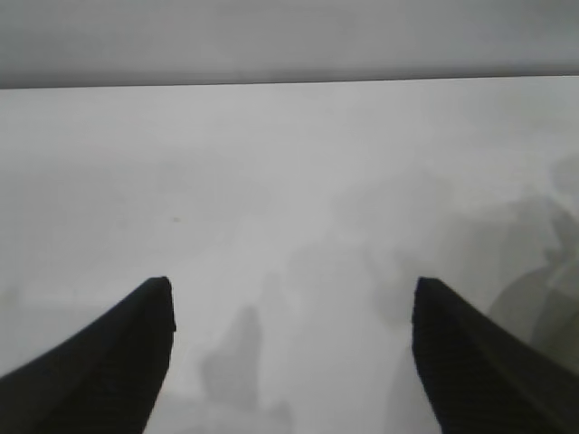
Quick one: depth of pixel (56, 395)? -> Estimated at 2.7 inches.
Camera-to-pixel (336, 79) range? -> 14.6 inches.
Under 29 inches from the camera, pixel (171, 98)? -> yes
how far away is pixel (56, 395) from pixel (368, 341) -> That's roughly 9.4 inches.
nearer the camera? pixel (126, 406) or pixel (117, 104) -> Closer: pixel (126, 406)
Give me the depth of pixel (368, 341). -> It's 11.3 inches away.
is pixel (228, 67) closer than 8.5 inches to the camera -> no
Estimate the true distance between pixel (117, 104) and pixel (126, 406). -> Roughly 9.4 inches in a straight line.
